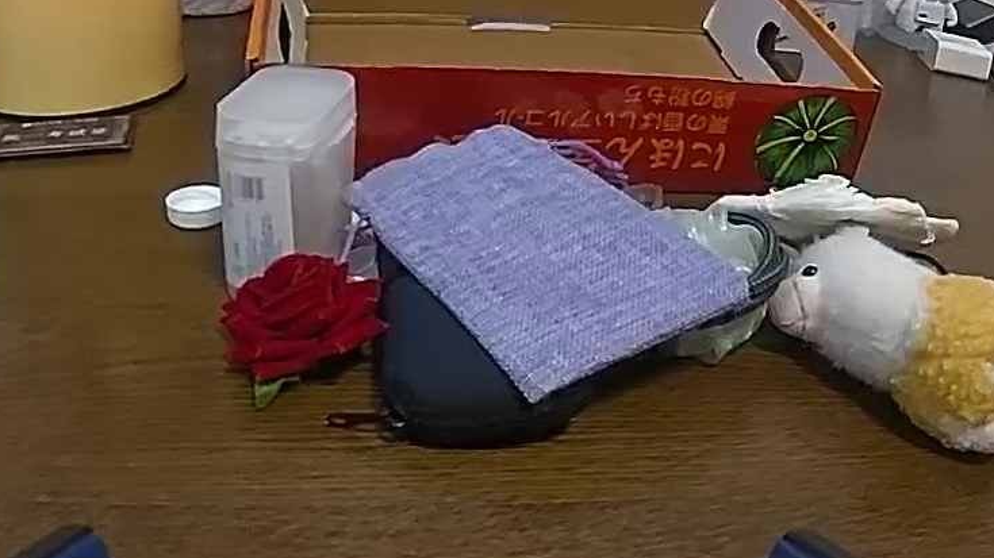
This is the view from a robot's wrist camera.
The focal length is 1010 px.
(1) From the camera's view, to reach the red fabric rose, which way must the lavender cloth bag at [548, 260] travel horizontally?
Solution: Left
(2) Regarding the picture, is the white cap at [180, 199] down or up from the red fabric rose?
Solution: Up
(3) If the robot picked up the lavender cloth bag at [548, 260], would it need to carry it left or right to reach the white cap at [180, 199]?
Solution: Left
